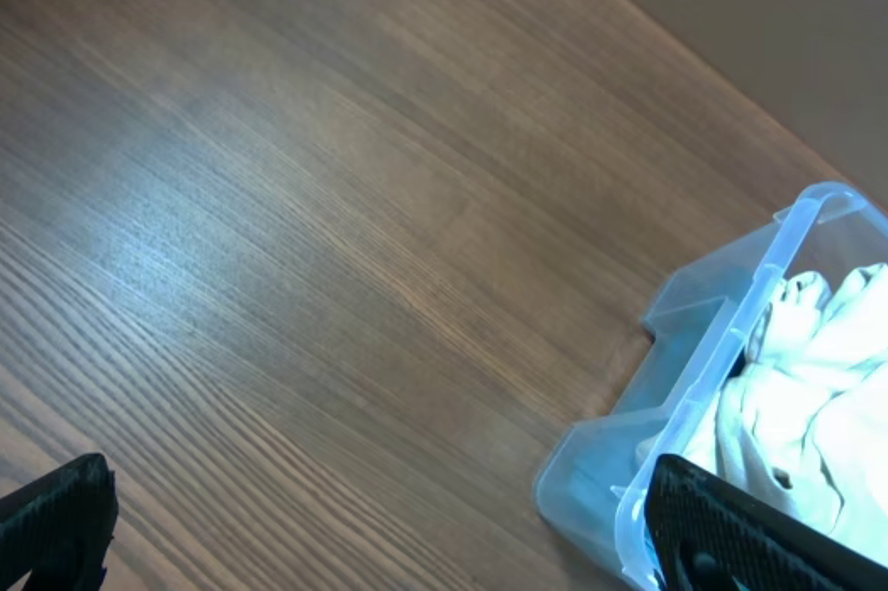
Measured at the fingertips, my distance to the container seen at 831,236 is three hundred ninety-one millimetres.
